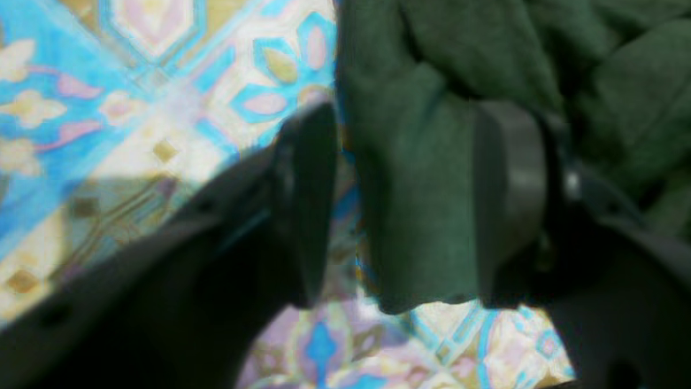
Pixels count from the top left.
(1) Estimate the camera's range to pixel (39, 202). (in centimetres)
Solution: 19.5 centimetres
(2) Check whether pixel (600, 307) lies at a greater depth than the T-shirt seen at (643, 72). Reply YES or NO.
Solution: NO
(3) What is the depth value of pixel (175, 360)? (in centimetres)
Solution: 7.7 centimetres
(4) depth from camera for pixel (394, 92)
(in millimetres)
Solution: 192 millimetres
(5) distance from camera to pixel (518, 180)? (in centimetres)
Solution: 8.5 centimetres
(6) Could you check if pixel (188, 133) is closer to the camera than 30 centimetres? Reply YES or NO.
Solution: YES
